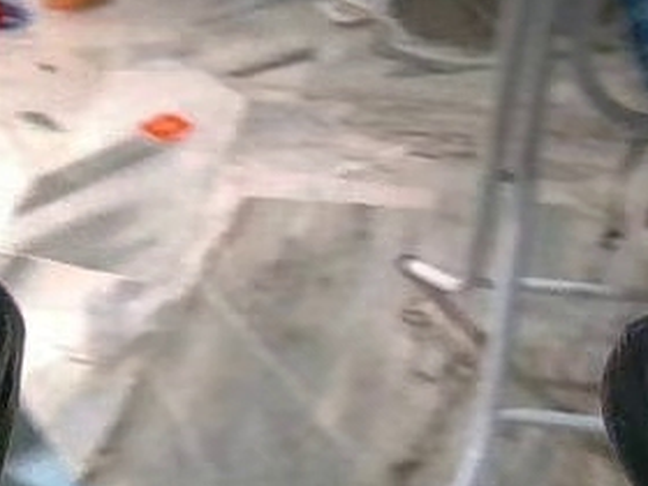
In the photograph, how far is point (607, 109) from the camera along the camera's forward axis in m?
0.882

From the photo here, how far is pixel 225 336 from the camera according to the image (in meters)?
1.251

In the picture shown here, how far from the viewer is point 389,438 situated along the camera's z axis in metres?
1.101

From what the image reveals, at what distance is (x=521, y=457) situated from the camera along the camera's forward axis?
1076 millimetres

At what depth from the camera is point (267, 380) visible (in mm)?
1184

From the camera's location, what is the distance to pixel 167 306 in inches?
51.27

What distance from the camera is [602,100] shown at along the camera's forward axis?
0.879 meters

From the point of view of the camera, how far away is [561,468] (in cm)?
106.3
